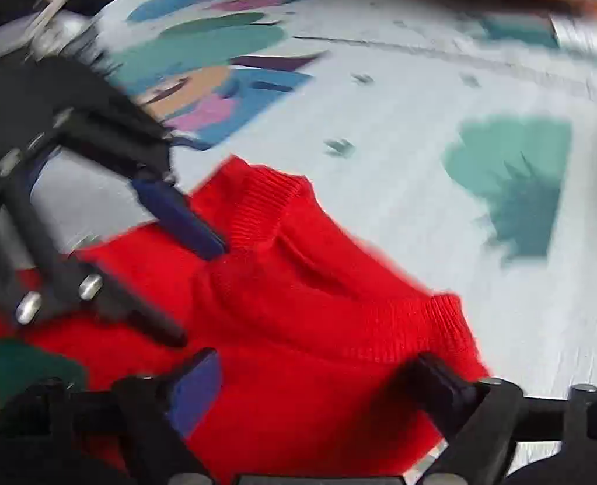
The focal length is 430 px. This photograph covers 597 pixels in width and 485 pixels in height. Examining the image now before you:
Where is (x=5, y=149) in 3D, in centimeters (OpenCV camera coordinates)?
(-11.3, -3.7, 13.7)

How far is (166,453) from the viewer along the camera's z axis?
62mm

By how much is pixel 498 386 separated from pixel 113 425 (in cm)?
8.5

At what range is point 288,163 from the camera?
1.027 feet

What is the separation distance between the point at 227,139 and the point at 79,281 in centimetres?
23.6

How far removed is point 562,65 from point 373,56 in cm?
23.5

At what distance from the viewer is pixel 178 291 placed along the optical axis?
0.185 metres

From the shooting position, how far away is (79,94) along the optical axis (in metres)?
0.175

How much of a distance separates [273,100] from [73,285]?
30.8 cm

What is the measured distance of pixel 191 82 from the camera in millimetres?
482

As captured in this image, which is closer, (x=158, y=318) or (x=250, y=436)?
(x=250, y=436)

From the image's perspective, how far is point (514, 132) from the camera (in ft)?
1.031

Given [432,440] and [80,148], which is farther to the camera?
[80,148]

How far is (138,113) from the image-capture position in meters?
0.198

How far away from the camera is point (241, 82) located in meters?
0.451

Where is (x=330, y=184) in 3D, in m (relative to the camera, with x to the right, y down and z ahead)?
(0.021, -0.038, 0.287)

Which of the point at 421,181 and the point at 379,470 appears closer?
the point at 379,470
